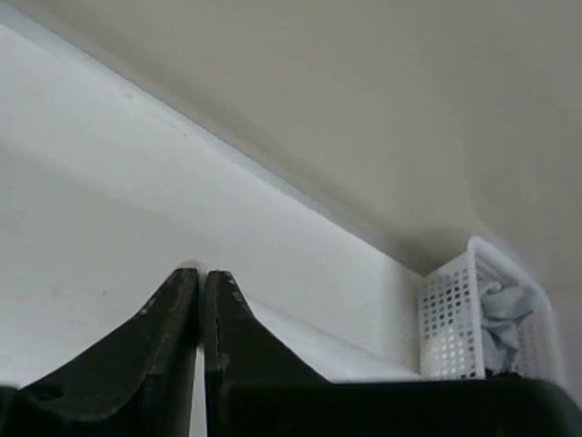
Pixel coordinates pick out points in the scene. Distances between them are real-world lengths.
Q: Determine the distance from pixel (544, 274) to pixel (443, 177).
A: about 30.7 centimeters
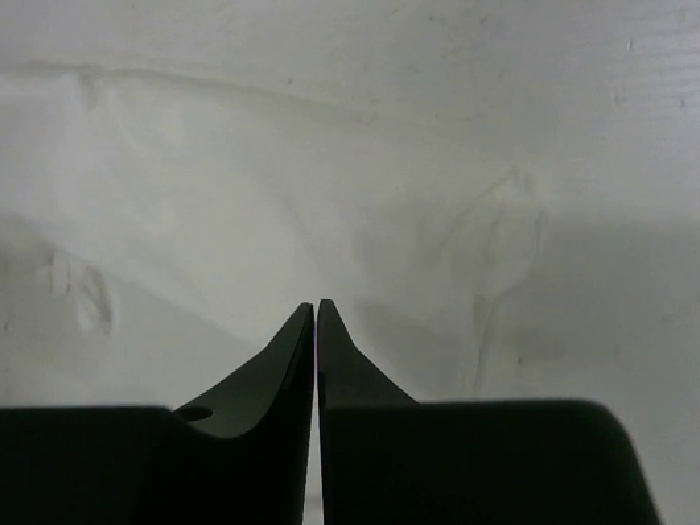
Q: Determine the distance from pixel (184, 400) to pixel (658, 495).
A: about 21.8 centimeters
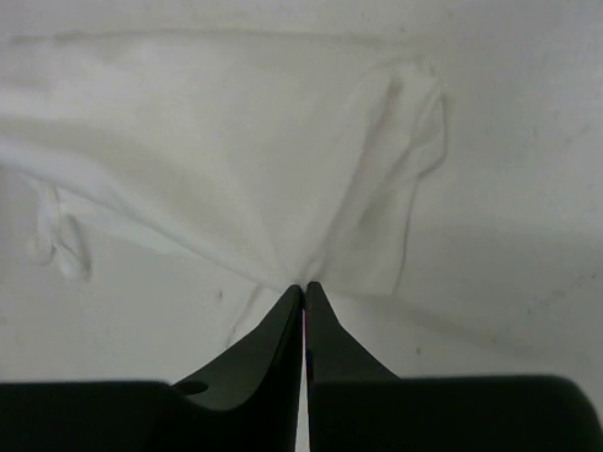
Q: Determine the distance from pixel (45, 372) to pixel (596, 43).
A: about 39.3 centimeters
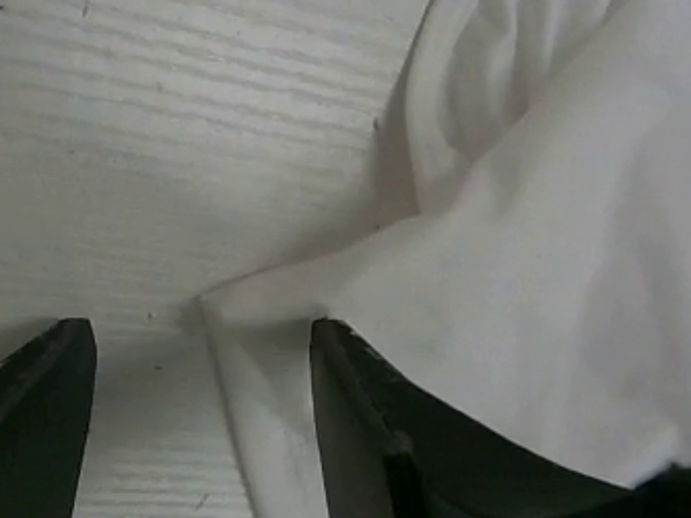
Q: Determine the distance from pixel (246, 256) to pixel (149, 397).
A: about 3.4 centimeters
